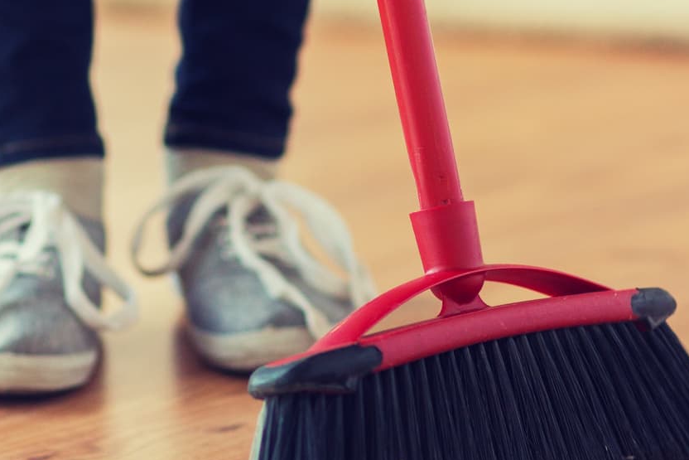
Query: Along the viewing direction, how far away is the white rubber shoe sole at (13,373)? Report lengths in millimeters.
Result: Measured from the camera, the white rubber shoe sole at (13,373) is 1692 mm away.
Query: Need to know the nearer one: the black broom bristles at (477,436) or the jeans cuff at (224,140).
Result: Of the two, the black broom bristles at (477,436) and the jeans cuff at (224,140), the one nearest the camera is the black broom bristles.
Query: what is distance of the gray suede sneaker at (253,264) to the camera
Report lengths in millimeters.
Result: Looking through the camera, the gray suede sneaker at (253,264) is about 1765 mm away.
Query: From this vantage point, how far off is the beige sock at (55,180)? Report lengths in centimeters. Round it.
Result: The range from the camera to the beige sock at (55,180) is 178 cm.
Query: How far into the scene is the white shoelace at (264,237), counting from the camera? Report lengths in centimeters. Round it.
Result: The depth of the white shoelace at (264,237) is 181 cm.
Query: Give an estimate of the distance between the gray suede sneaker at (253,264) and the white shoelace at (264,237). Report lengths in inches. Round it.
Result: The segment joining the gray suede sneaker at (253,264) and the white shoelace at (264,237) has a length of 2 in.
